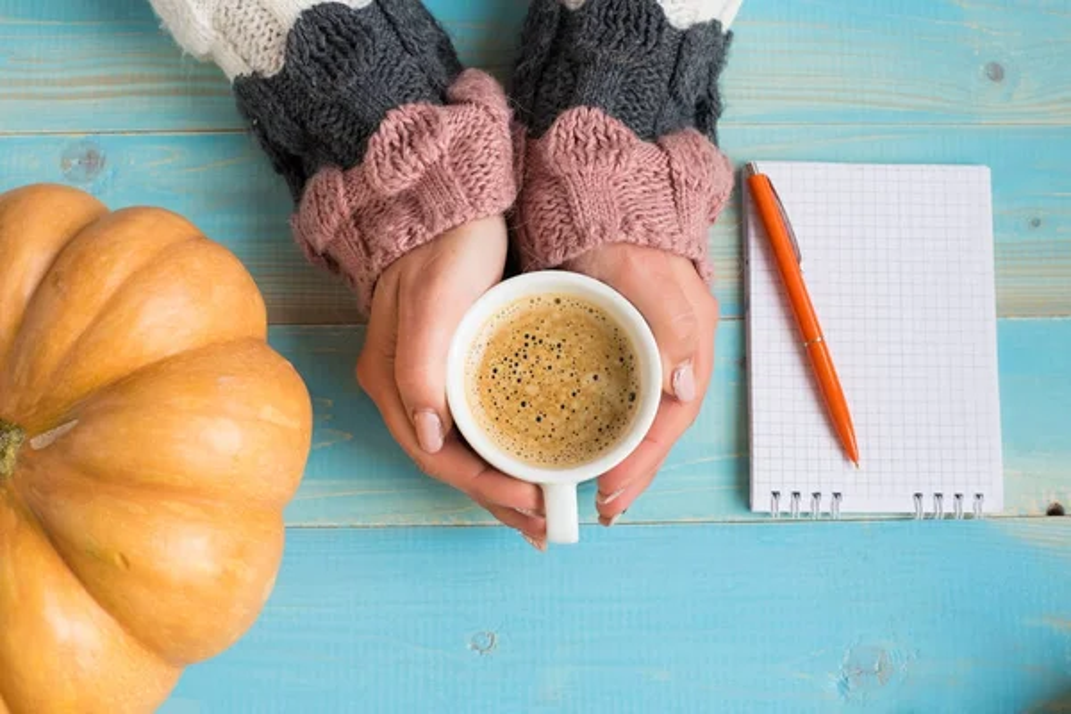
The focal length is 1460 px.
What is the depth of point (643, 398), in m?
0.599
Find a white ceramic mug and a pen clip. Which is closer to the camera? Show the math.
White ceramic mug: pixel (557, 475), depth ≈ 59.3 cm
Pen clip: pixel (779, 209), depth ≈ 69.2 cm
Compare the depths: 59.3 < 69.2
Closer to the camera: white ceramic mug
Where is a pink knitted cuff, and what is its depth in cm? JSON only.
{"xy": [411, 182], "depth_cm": 62.2}
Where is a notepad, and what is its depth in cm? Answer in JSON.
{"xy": [879, 343], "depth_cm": 69.7}
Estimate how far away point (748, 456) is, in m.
0.696
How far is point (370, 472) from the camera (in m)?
0.692
